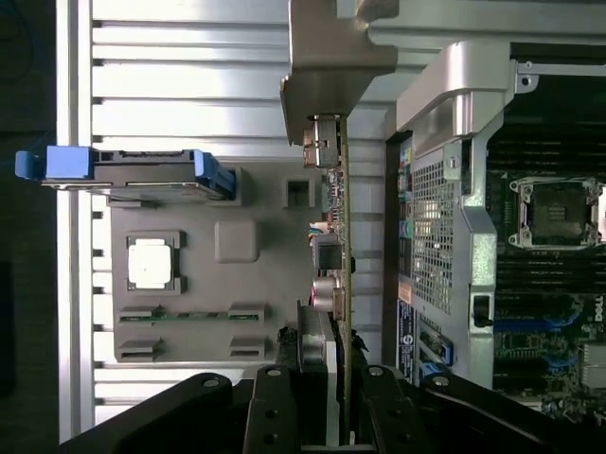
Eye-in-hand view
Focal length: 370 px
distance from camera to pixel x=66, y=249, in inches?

15.2 in.

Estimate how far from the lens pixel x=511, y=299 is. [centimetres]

38.3 cm.

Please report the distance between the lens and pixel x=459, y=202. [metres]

0.246 m.

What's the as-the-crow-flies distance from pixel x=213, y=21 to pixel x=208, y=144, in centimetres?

12.9 cm.

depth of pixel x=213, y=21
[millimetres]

389 mm.

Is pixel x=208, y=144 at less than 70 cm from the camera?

Yes.

